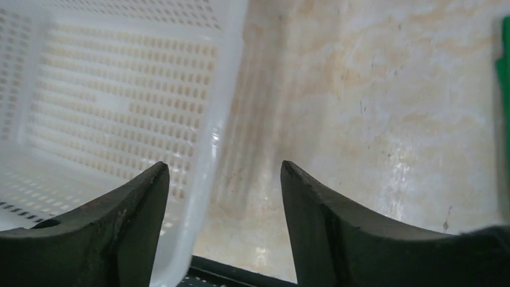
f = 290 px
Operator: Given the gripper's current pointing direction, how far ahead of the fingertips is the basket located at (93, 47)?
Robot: Approx. 23.6 cm.
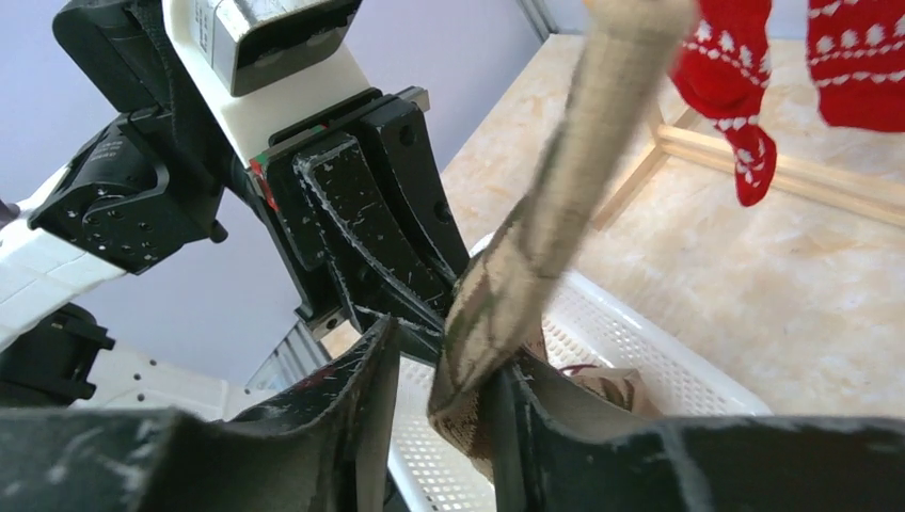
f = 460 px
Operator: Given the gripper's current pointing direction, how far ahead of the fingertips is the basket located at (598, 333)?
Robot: Approx. 16.4 cm.
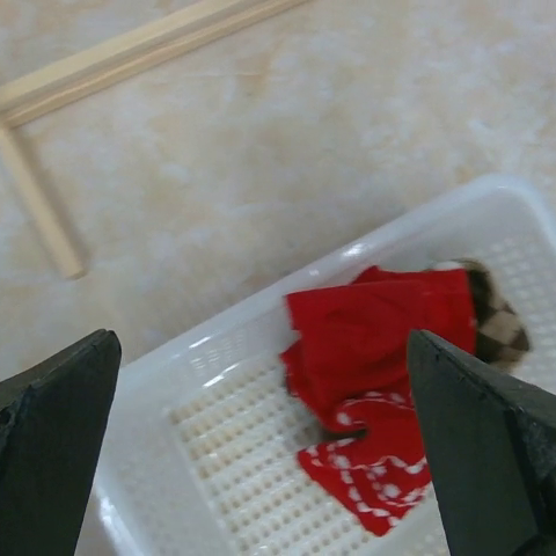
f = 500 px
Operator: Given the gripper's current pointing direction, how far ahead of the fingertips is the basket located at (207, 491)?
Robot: Approx. 4.2 cm.
